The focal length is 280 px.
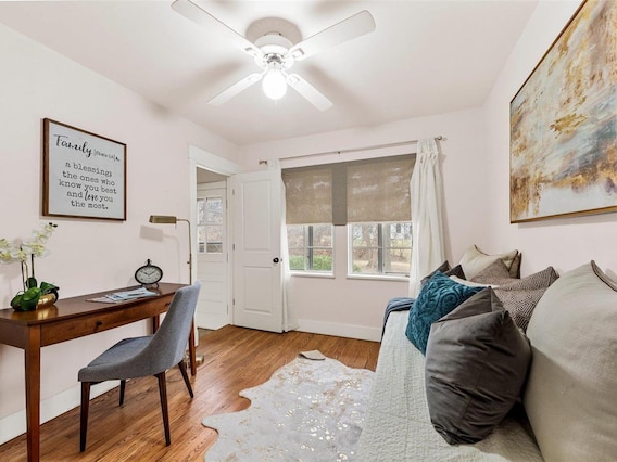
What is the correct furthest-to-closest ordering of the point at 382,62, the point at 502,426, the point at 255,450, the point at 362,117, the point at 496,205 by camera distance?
the point at 362,117, the point at 496,205, the point at 382,62, the point at 255,450, the point at 502,426

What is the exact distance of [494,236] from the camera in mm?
2483

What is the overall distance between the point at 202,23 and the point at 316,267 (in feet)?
9.10

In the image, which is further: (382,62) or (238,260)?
(238,260)

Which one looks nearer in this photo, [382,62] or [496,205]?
[382,62]

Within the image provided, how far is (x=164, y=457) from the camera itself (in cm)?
150

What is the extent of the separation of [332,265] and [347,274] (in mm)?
211

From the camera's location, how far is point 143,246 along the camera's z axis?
8.12 ft

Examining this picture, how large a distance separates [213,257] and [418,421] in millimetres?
3515

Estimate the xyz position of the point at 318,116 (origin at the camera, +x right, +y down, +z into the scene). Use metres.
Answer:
(0.11, -1.24, 2.98)

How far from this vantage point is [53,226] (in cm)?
179

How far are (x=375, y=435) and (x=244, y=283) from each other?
117 inches

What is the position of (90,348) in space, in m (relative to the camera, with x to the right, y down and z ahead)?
(-1.65, 0.89, 2.04)

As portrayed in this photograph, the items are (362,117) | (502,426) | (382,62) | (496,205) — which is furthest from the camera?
(362,117)

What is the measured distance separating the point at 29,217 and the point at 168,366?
52.1 inches

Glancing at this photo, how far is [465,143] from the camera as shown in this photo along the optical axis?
115 inches

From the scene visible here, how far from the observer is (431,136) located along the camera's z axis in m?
3.02

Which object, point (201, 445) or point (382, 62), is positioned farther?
point (382, 62)

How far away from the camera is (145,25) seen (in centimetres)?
164

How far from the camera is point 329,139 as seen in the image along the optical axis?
3.44 m

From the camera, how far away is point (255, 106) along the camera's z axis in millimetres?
2708

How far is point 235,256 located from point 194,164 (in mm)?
1320

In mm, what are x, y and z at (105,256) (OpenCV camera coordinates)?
(-1619, 203, 2158)
